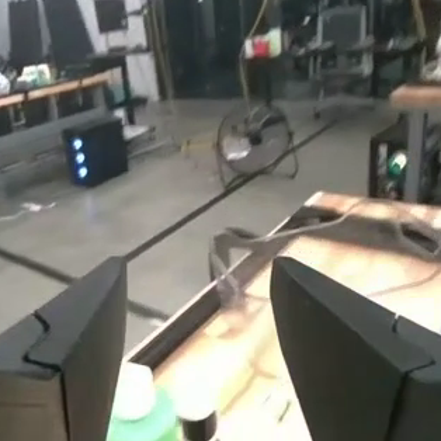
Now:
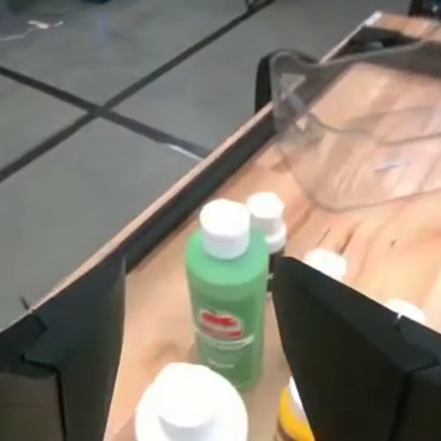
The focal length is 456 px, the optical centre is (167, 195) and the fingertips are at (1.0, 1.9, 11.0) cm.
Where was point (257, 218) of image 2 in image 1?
[200, 386]
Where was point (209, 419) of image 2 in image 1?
out of view
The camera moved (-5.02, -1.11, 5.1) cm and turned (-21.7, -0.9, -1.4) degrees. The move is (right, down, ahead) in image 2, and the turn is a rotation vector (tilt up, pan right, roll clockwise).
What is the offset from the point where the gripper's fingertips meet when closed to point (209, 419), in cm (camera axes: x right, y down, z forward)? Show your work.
Match in image 1: out of view, so can't triangulate
Depth ~ 17.7 cm
Right of the camera = (x - centre x) * depth / focal length = (209 - 167) * 17.7 / 456 = 1.6 cm
Down from the camera = (y - centre y) * depth / focal length = (419 - 195) * 17.7 / 456 = 8.7 cm
Offset = (right, down, depth) - fingertips = (1.6, 8.7, 17.7) - (1.0, 1.9, 11.0) = (0.6, 6.8, 6.7) cm
Between the fingers? no
